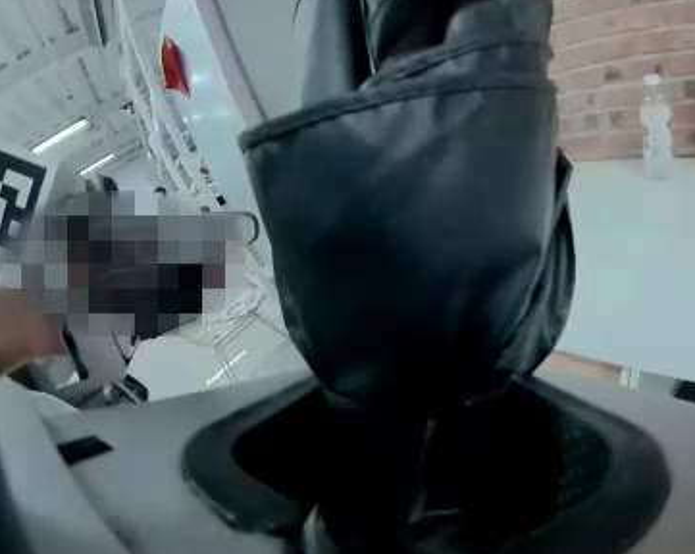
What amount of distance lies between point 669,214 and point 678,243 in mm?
89

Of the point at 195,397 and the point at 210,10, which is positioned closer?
the point at 195,397

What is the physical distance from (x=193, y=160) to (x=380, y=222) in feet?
3.532

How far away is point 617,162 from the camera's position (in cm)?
47.5

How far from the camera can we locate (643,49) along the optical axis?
0.915 ft

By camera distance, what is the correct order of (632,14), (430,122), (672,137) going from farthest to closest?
(672,137)
(632,14)
(430,122)

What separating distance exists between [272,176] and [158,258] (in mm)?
155

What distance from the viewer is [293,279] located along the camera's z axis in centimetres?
7.9

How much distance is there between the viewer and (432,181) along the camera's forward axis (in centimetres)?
5.8

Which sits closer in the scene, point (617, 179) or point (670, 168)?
point (670, 168)

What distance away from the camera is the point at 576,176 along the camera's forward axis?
1.730 feet

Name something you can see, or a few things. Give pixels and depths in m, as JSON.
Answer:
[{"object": "bottle", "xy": [653, 131], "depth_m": 0.305}, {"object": "umbrella", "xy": [418, 199], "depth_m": 0.060}]

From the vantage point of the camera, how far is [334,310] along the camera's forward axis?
0.255 feet

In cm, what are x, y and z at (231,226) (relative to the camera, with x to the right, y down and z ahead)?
(-8.1, -3.3, 20.3)

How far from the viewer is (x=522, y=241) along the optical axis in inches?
2.43

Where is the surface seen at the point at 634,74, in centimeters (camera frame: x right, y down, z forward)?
(60.6, -42.8, 32.9)

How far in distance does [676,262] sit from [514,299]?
44.7 centimetres

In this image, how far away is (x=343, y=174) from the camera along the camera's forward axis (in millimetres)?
62
